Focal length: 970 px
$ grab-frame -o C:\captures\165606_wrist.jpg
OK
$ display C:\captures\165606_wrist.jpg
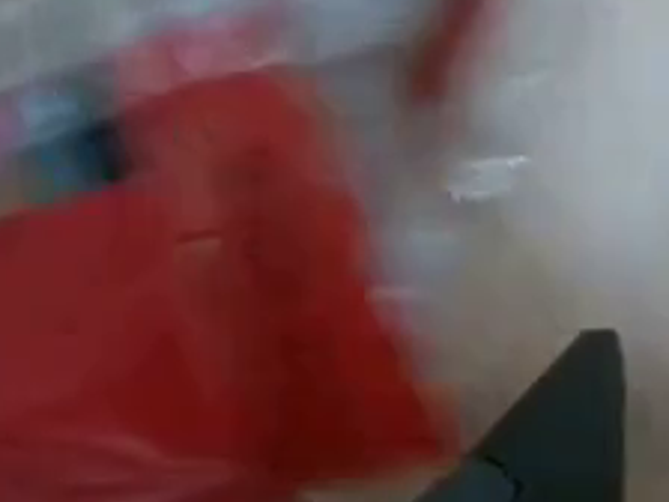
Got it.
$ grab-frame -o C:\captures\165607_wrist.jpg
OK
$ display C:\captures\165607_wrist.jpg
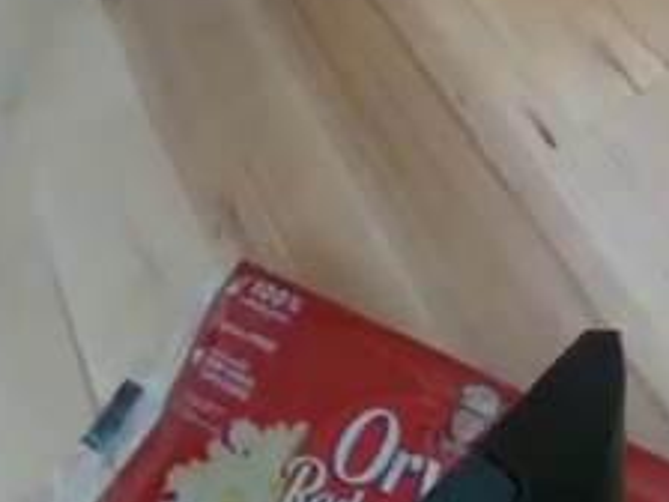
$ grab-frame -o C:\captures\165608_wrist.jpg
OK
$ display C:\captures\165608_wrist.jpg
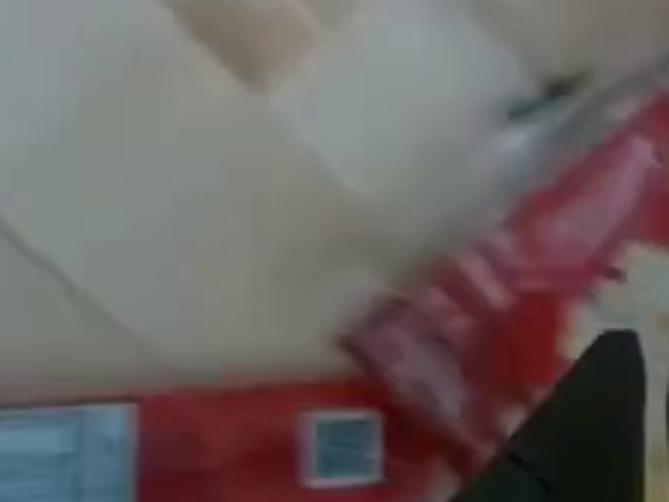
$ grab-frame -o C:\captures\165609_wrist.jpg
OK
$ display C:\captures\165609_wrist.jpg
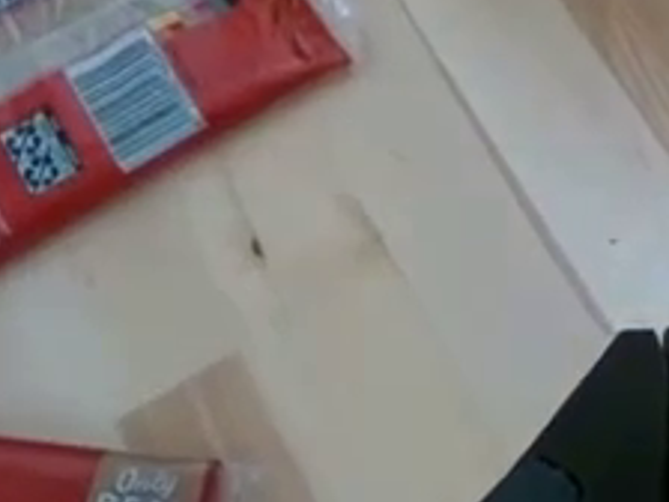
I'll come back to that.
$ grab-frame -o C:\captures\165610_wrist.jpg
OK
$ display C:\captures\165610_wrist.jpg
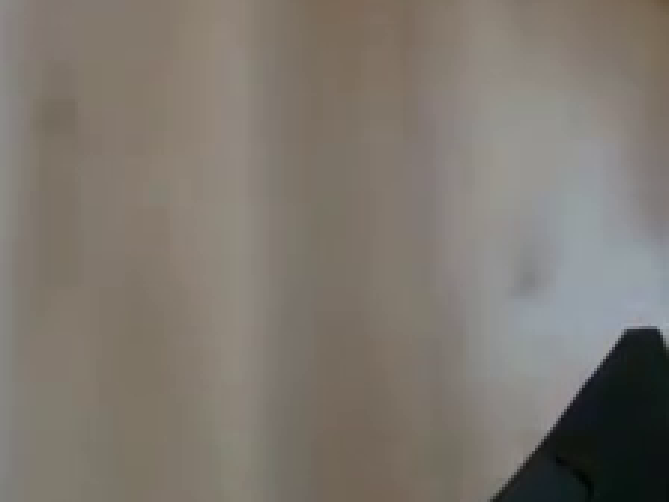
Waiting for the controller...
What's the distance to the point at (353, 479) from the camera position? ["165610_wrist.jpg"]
18.4cm

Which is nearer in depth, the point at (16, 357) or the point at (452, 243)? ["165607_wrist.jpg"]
the point at (452, 243)

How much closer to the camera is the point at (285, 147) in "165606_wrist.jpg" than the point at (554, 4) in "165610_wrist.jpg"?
8.3cm

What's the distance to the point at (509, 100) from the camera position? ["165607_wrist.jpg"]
26.8cm

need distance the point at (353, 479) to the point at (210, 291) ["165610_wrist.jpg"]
4.5cm

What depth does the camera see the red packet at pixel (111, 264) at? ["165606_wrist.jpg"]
12.0cm

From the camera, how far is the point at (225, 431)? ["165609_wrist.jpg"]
27.5cm

